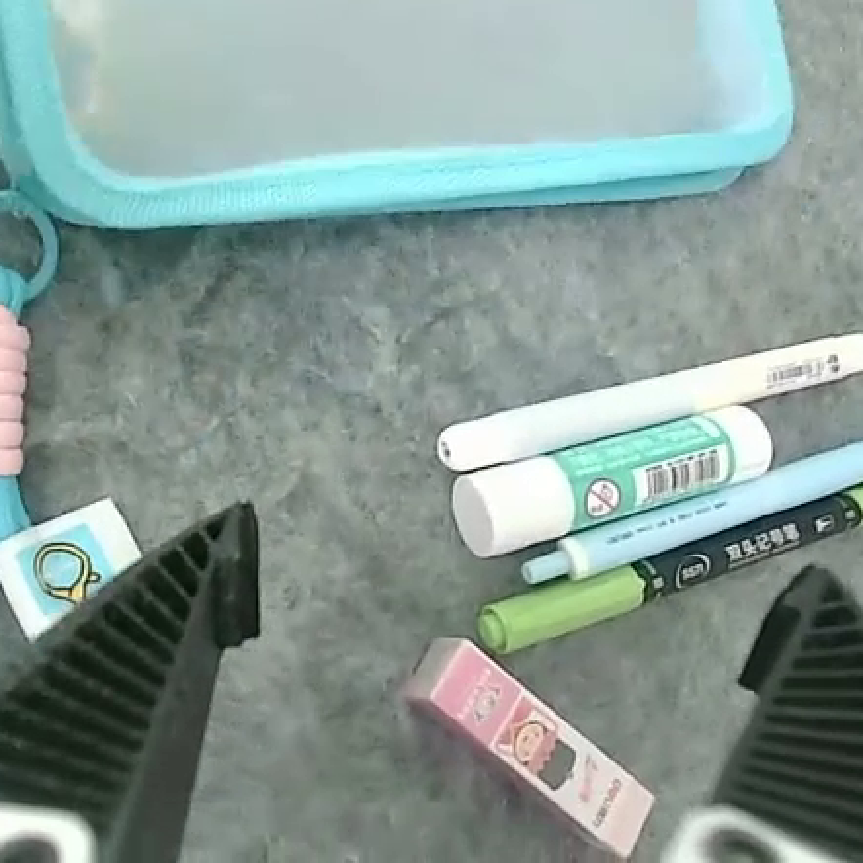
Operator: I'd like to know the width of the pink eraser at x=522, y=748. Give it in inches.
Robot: Something like 0.7 in.
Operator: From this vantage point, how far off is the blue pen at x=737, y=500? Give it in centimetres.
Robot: Approximately 22.5 cm.
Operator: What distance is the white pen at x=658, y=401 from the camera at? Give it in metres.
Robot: Roughly 0.224 m from the viewpoint.
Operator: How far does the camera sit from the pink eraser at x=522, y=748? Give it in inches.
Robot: Somewhere near 7.5 in.
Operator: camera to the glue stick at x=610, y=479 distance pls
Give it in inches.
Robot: That's 8.1 in.
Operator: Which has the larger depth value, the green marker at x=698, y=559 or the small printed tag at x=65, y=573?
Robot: The green marker.
